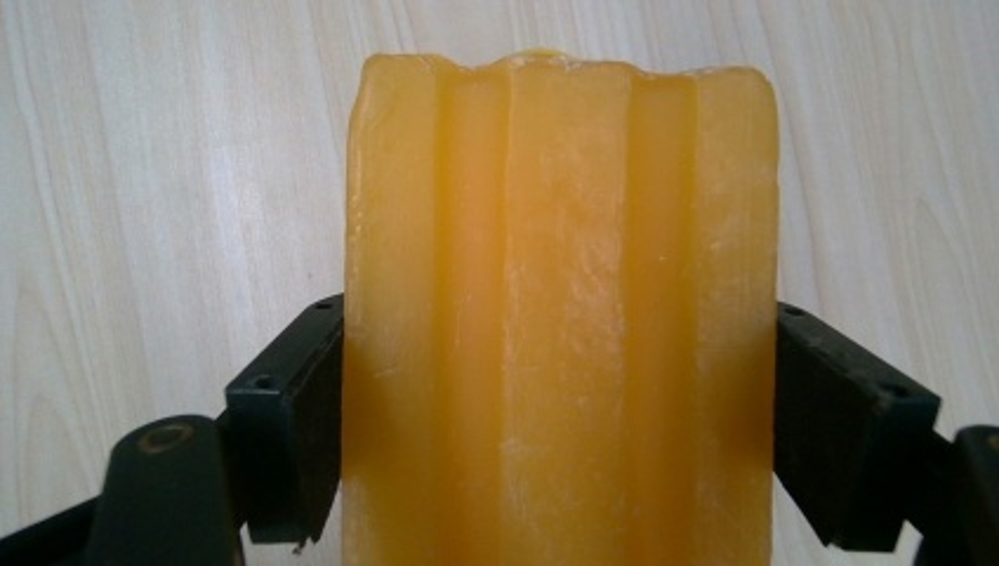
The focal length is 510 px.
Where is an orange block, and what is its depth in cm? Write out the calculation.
Position in the image: (564, 182)
Endpoints: (348, 307), (774, 315)
Span in the image = sqrt((774 - 348)^2 + (315 - 307)^2) = 426 px
Actual span: about 6.4 cm
Depth = focal length * actual span / span in the image = 510 * 6.4 / 426 = 7.7 cm
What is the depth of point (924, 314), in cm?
21.3
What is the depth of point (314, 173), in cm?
19.6
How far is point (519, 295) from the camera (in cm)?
7.5
